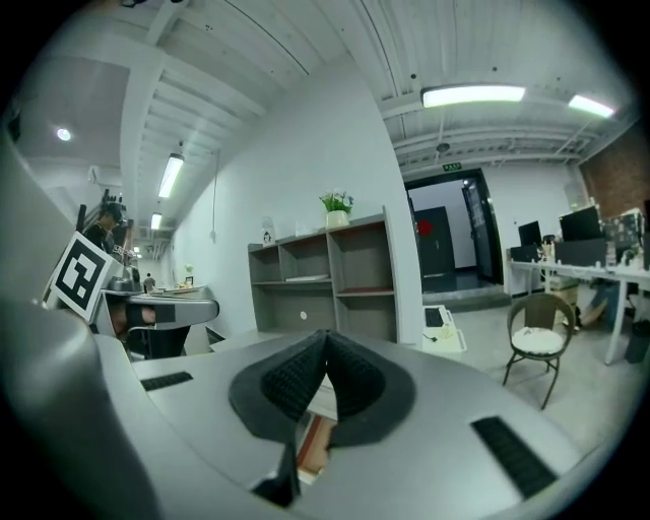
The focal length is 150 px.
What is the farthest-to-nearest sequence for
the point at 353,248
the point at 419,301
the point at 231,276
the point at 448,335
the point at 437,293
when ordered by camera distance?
1. the point at 437,293
2. the point at 231,276
3. the point at 448,335
4. the point at 353,248
5. the point at 419,301

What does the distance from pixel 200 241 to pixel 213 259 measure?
0.539 meters

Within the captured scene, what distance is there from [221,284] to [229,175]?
1117 mm

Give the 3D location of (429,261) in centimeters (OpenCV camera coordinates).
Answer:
(285.8, 12.3, 391.1)

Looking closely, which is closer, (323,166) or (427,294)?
(323,166)

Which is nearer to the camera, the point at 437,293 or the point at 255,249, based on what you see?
the point at 255,249

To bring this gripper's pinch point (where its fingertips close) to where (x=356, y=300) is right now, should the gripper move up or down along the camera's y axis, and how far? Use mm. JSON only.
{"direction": "down", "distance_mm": 141}

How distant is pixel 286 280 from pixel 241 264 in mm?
643

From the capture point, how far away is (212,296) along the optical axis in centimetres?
146.6

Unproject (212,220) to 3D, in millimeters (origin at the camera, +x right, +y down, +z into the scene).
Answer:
(-1298, -408, 1458)

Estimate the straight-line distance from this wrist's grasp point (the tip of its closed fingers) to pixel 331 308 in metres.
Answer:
0.666

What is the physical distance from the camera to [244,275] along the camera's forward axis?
43.79 inches

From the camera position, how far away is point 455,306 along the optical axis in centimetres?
213.3

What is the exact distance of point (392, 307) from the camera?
594 mm

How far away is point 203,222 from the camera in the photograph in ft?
5.292

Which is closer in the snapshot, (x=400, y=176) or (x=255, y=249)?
(x=400, y=176)

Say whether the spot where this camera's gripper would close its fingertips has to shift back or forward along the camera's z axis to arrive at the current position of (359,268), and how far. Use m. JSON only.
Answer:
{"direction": "forward", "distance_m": 0.557}

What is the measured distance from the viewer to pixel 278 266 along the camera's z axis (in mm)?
919

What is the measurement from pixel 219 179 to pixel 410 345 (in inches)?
86.48

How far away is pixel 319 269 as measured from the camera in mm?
767

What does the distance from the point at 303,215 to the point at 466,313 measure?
2.699 m

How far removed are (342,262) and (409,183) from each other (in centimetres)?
292.3

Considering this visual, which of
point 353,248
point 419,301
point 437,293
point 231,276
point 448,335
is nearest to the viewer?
point 419,301

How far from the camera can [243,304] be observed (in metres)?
1.134

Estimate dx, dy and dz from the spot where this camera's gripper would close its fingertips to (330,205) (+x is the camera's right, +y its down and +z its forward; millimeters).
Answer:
(15, -264, 500)

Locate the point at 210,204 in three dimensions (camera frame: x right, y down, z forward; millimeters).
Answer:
(-1408, -629, 1516)

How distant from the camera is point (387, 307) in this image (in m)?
0.605
